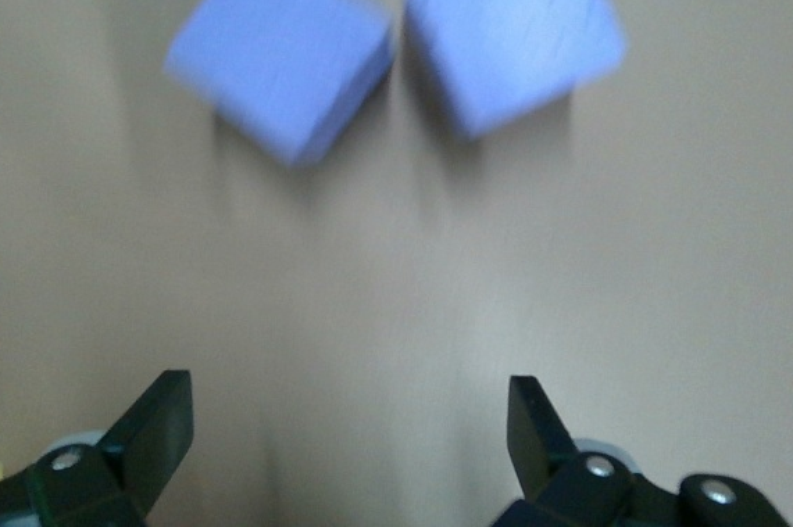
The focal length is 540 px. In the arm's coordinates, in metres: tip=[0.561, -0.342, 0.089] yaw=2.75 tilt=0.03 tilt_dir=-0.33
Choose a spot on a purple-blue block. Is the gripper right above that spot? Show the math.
Purple-blue block: at (511, 17)
Going straight down, the gripper lands at: (369, 311)
Gap right in the picture ≈ 0.056 m
Gap up in the picture ≈ 0.122 m
Picture right, in the arm's axes = (cos(yaw), sin(yaw)) = (cos(2.75), sin(2.75)) = (-0.924, 0.382)
Picture up, in the arm's axes = (-sin(yaw), cos(yaw)) = (-0.382, -0.924)
Move = gap right * picture right + gap up * picture up = 0.056 * (-0.924, 0.382) + 0.122 * (-0.382, -0.924) = (-0.098, -0.091) m
New position = tip + move = (0.561, -0.342) + (-0.098, -0.091) = (0.463, -0.433) m
Distance to move = sqrt((-0.098)^2 + (-0.091)^2) = 0.134 m
Lined up (within 0.02 m)? 0.134 >= 0.02, so no
